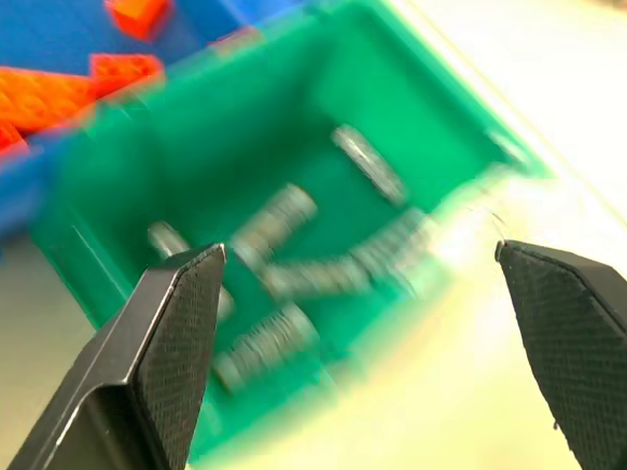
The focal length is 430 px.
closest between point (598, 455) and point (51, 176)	point (598, 455)
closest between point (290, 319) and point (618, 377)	point (618, 377)
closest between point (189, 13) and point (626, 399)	point (626, 399)
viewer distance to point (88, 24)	0.228 m
